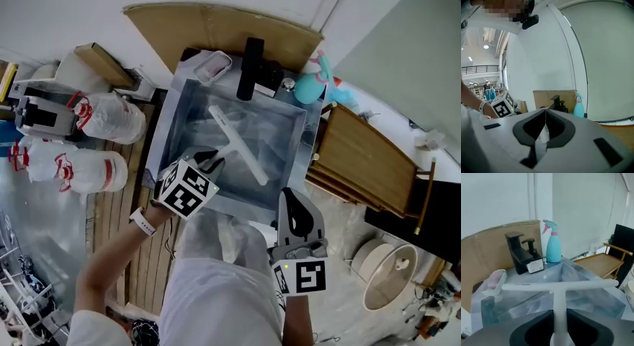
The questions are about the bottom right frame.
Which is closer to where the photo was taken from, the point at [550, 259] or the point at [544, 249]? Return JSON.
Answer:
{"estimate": "point at [550, 259]"}
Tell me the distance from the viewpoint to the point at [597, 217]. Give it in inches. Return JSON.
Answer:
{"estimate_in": 40.7}
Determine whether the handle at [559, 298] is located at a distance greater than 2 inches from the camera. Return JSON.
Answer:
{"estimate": true}
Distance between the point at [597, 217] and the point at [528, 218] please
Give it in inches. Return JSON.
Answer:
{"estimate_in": 47.8}
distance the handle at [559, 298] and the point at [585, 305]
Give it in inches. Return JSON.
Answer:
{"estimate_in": 11.2}
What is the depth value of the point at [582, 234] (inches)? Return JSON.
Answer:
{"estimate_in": 38.8}
